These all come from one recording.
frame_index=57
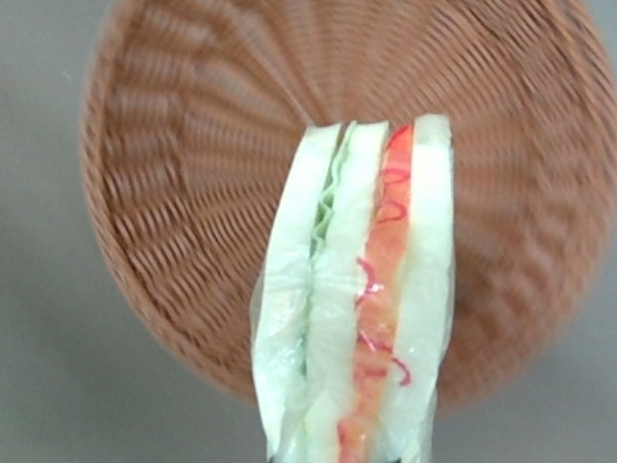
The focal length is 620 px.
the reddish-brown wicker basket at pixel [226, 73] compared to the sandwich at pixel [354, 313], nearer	the sandwich
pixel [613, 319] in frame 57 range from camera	35.4 centimeters
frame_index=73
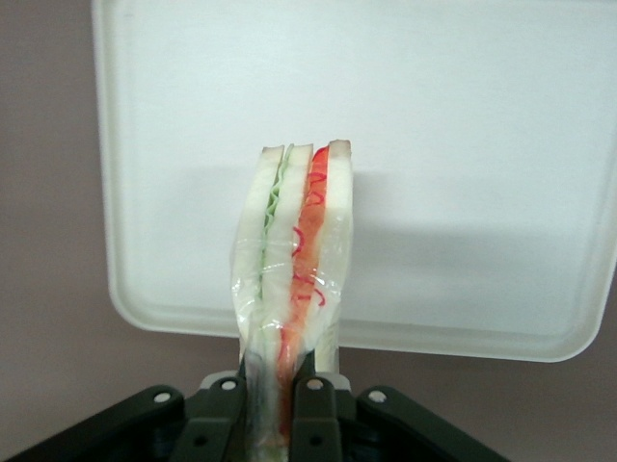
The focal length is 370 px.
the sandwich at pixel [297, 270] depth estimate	13.9 centimeters
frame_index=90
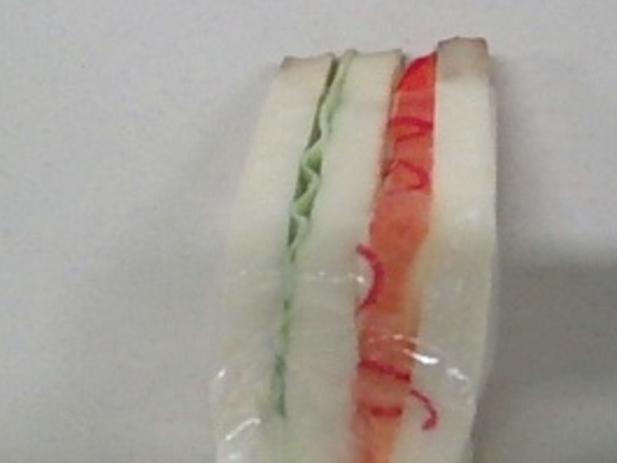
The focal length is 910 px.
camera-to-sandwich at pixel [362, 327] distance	14.2 centimeters
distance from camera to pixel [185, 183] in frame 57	39.6 centimeters
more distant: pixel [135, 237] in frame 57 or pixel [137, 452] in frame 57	pixel [137, 452] in frame 57
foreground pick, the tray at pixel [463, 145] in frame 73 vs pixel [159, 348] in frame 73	the tray at pixel [463, 145] in frame 73
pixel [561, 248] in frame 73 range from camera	27.9 centimeters
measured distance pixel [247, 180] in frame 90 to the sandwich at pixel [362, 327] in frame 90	4.0 centimeters
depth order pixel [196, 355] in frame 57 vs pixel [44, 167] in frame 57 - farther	pixel [44, 167] in frame 57
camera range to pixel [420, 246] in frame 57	15.8 centimeters
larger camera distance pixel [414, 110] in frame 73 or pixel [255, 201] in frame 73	pixel [414, 110] in frame 73
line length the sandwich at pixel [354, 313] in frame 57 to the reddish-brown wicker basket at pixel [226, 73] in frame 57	26.7 centimeters
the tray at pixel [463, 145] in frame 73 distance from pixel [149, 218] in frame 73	24.4 centimeters
